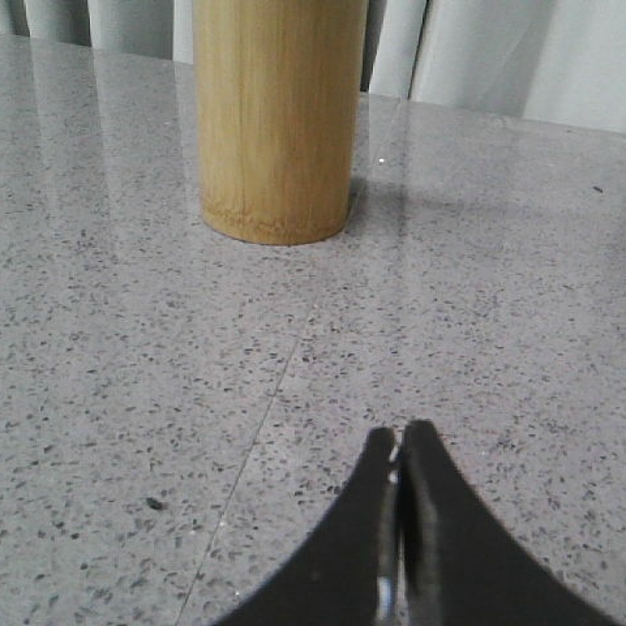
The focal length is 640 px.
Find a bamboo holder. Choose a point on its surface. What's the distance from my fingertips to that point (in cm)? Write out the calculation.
Where the fingertips would meet: at (414, 474), depth ≈ 11.7 cm
Bamboo holder: at (278, 118), depth ≈ 29.4 cm
Forward = object depth − fingertip depth = 29.4 − 11.7 = 17.7 cm
Right of the fingertips ≈ -5.7 cm
Down from the fingertips ≈ -11.4 cm
Straight-line distance = √(forward² + right² + down²) = √(17.7² + (-5.7)² + (-11.4)²) = 21.8 cm
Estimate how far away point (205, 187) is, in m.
0.328
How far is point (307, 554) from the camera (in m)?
0.074
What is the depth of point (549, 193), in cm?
45.7
